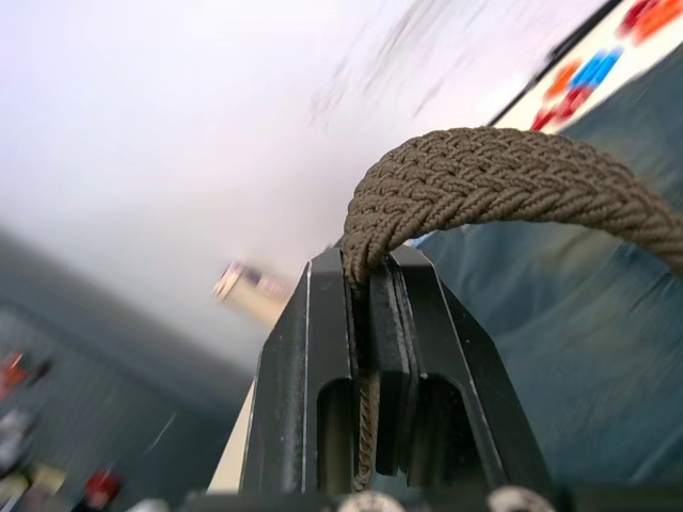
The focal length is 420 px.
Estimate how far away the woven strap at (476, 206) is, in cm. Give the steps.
True span ≈ 5.4 cm
Endpoints: (347, 214), (658, 196)
Span in pixels = √((658 - 347)² + (214 - 196)²) = 312 px
Distance = focal length × true span / span in pixels = 420 × 5.4 / 312 = 7.3 cm
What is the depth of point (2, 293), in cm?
86.9
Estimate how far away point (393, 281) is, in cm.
7.4
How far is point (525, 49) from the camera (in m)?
0.539
